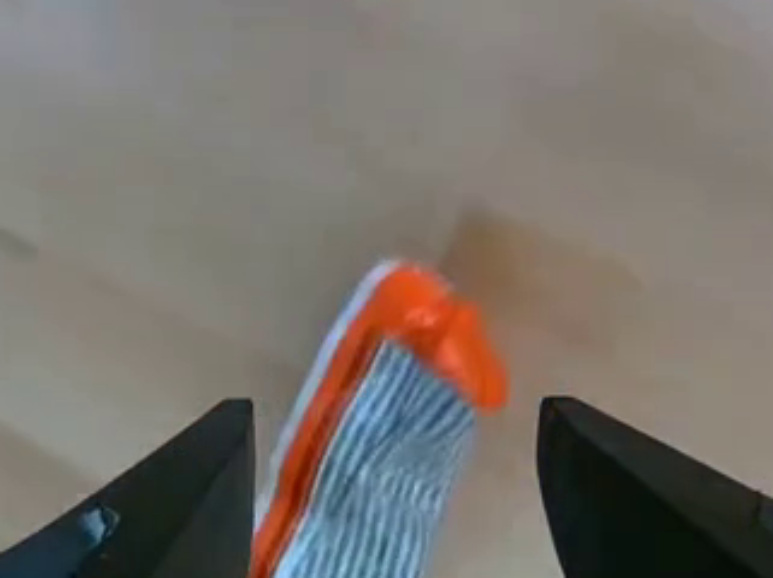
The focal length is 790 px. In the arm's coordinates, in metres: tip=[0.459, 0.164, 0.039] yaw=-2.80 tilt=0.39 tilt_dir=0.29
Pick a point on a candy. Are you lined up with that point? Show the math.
Candy: at (372, 453)
Going straight down, the gripper lands at: (462, 369)
Offset right in the image ≈ -0.014 m
Offset up in the image ≈ -0.016 m
Image right, in the arm's axes = (cos(yaw), sin(yaw)) = (cos(-2.80), sin(-2.80)) = (-0.942, -0.335)
Image up, in the arm's axes = (-sin(yaw), cos(yaw)) = (0.335, -0.942)
Move = offset right × image right + offset up × image up = -0.014 × (-0.942, -0.335) + (-0.016) × (0.335, -0.942) = (0.008, 0.020) m
Goal = tip + move = (0.459, 0.164) + (0.008, 0.020) = (0.467, 0.184) m
Length of the move = √(0.008² + 0.020²) = 0.022 m
Lined up (within 0.02 m)? 0.022 ≥ 0.02, so no
